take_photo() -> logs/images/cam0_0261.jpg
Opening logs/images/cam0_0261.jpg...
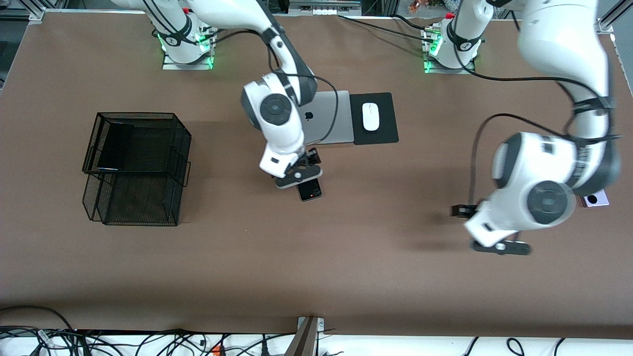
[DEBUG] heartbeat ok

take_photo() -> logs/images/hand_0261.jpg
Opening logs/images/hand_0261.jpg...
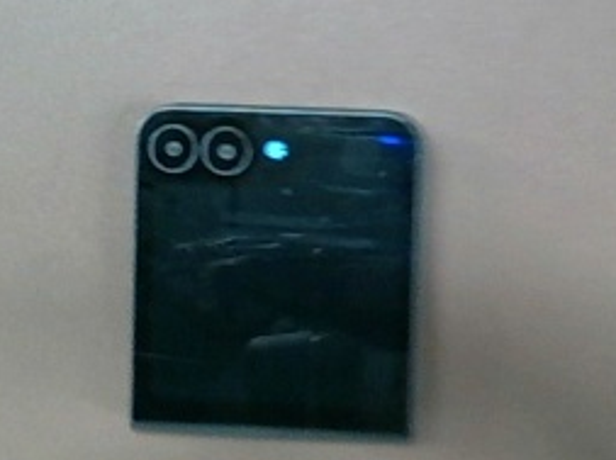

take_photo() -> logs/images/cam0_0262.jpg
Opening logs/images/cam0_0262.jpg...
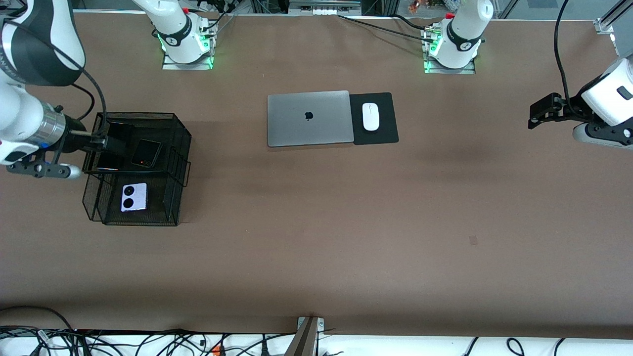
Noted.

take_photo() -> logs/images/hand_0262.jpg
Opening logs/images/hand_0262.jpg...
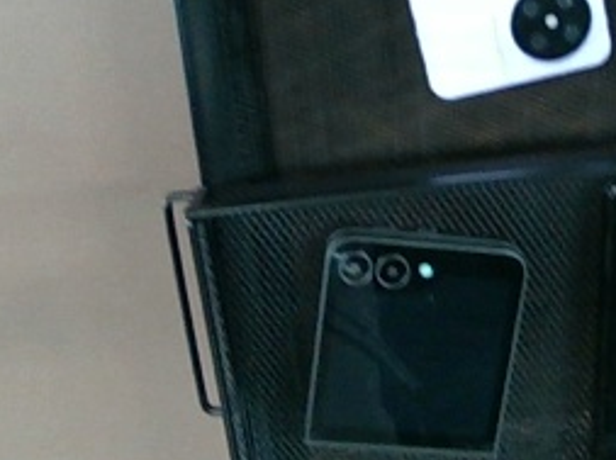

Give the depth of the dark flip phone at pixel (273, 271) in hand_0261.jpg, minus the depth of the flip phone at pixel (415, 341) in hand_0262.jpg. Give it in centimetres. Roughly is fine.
-10
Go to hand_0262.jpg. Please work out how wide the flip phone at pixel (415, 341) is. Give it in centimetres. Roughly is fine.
7
